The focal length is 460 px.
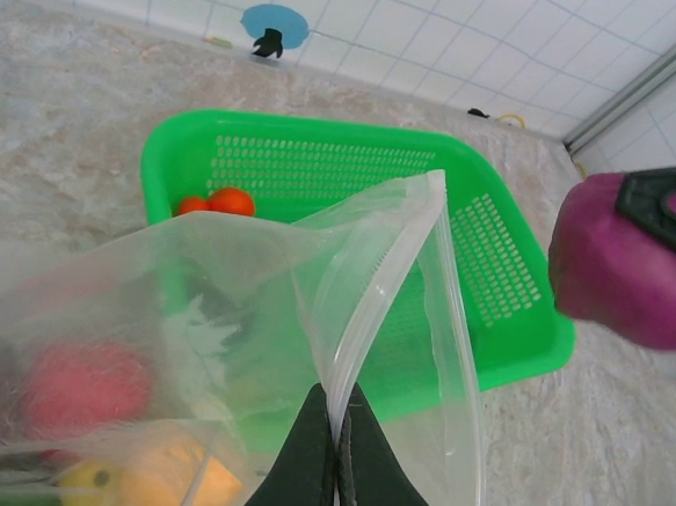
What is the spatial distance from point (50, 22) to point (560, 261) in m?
0.540

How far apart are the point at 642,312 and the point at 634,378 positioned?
0.527 meters

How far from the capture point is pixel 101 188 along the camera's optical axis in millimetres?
398

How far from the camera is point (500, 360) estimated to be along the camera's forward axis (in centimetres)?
42.8

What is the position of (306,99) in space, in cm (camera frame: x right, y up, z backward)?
(-4.1, 20.0, -58.6)

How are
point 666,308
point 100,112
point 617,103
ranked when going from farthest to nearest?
point 617,103 > point 100,112 > point 666,308

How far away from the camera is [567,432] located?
0.497 meters

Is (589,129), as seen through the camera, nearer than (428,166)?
No

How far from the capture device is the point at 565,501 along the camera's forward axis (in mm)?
450

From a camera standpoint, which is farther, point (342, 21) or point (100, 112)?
point (342, 21)

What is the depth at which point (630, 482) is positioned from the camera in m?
0.502

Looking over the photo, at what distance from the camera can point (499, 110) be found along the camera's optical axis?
806 mm

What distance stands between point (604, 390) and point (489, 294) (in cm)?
21.2

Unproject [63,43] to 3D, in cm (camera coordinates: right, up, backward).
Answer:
(-28.4, 21.7, -45.8)

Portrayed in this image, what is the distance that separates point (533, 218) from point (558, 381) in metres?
0.254

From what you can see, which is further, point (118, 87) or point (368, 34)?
point (368, 34)

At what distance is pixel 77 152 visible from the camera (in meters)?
0.404

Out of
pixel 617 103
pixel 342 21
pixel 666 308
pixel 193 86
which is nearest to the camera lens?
pixel 666 308

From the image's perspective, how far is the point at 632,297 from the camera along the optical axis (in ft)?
0.552

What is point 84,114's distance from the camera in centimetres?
42.8

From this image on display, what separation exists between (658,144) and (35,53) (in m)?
0.914

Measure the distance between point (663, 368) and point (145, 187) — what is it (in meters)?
0.702

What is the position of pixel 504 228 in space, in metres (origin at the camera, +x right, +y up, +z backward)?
(0.177, 0.026, -0.486)
